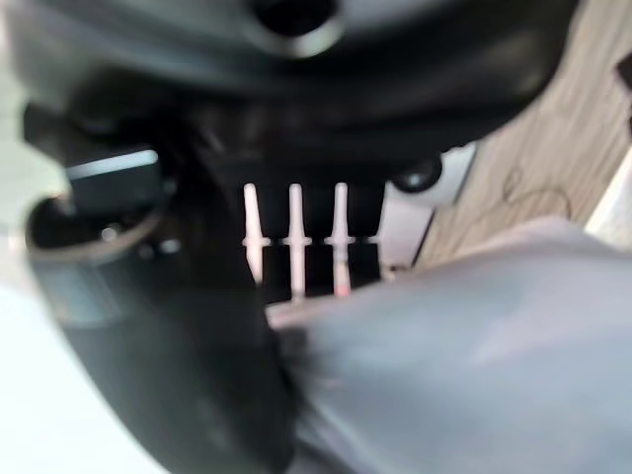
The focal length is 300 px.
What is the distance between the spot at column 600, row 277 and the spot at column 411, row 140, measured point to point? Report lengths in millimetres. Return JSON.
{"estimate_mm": 106}
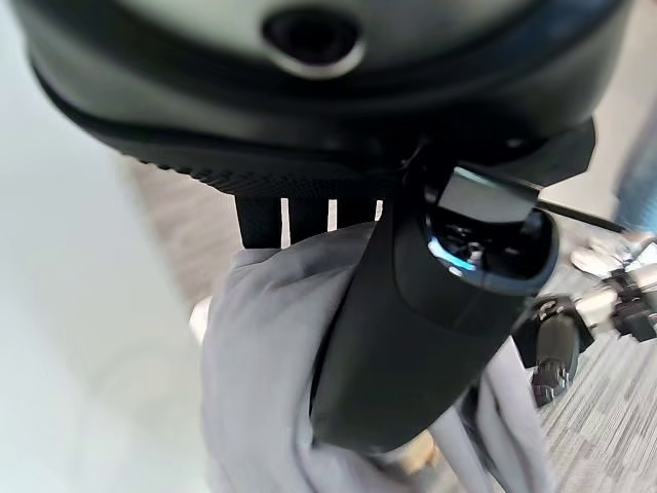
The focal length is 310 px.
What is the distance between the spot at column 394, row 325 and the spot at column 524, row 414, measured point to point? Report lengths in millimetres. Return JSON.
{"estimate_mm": 63}
